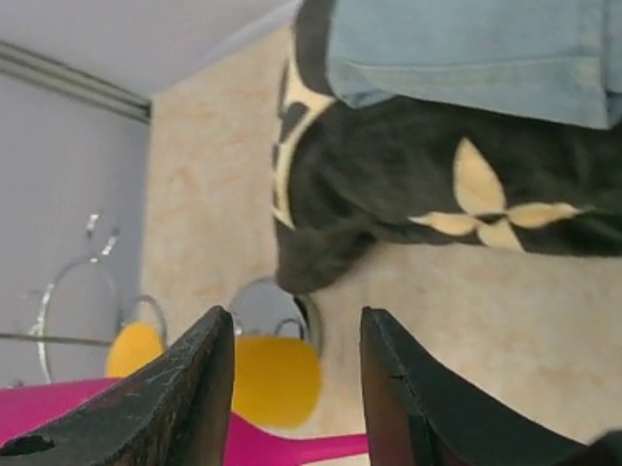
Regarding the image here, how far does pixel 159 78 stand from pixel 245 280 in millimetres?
398

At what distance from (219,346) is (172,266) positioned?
790 mm

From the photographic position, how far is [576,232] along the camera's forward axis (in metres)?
0.446

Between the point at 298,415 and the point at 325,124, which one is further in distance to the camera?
the point at 298,415

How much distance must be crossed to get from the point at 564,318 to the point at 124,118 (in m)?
0.774

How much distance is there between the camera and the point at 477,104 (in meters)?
0.362

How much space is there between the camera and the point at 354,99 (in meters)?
0.433

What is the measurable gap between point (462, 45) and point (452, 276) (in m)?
0.280

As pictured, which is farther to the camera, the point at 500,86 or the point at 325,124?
the point at 325,124

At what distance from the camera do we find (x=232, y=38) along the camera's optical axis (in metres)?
0.885

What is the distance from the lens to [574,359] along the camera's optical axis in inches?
19.68

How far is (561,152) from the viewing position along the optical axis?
15.20 inches

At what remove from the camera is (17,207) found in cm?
89.1

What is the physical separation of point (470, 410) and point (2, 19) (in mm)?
921

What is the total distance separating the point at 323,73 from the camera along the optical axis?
481 millimetres

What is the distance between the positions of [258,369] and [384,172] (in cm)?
19.6

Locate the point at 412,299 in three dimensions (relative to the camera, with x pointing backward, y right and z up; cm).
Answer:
(-61.4, 9.6, -6.3)

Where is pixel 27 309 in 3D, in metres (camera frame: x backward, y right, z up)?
(-0.877, -0.384, -0.104)

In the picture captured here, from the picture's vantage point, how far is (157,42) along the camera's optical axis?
0.904 meters

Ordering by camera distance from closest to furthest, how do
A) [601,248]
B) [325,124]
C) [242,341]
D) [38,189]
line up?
[601,248]
[325,124]
[242,341]
[38,189]

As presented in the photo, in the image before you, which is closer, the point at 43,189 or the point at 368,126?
the point at 368,126

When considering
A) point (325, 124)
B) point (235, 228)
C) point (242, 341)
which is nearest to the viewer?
point (325, 124)

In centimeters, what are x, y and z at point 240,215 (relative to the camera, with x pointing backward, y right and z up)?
(-81.3, -8.8, 2.2)
